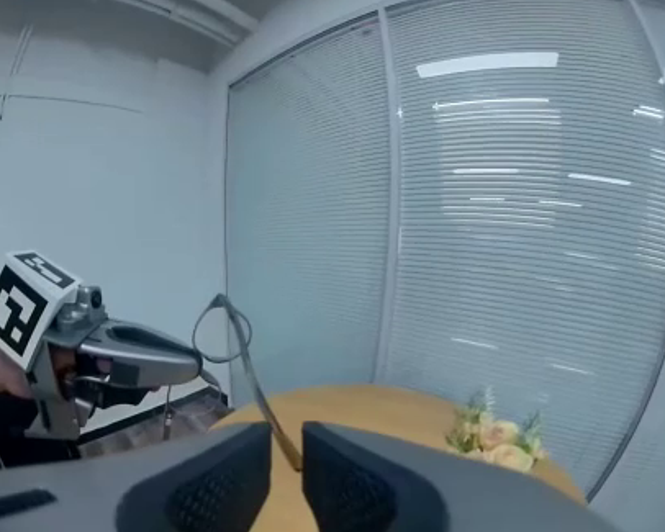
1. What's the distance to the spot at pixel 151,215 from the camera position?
127.9 centimeters.
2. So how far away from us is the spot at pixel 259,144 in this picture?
131.6 centimeters.
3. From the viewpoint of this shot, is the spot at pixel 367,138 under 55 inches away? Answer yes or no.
Yes.
